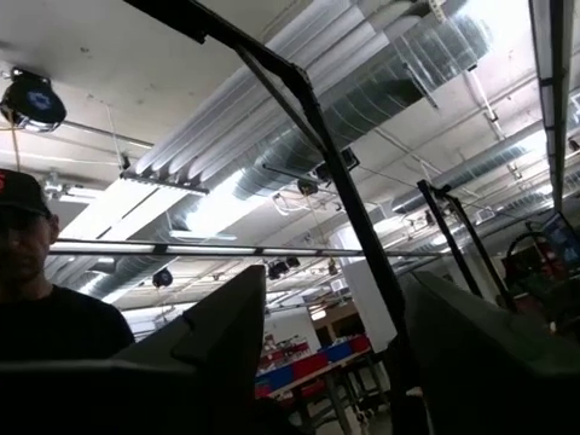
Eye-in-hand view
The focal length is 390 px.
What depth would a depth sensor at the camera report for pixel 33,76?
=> Around 2.29 meters.
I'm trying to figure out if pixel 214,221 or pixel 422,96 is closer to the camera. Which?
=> Pixel 422,96.
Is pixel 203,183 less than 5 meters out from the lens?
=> Yes.
